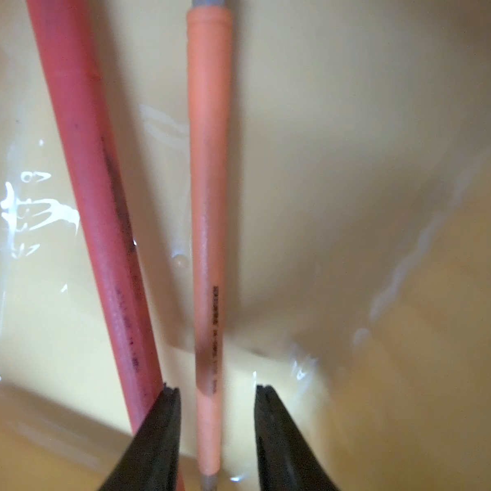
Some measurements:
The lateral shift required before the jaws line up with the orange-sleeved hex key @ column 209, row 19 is 0.3 centimetres to the left.
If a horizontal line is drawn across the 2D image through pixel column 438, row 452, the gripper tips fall above it.
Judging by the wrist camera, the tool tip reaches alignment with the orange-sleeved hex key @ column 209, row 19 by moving up.
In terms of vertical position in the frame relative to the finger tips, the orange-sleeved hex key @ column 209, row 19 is further up.
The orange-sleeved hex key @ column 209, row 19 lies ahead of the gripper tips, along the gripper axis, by 2.0 centimetres.
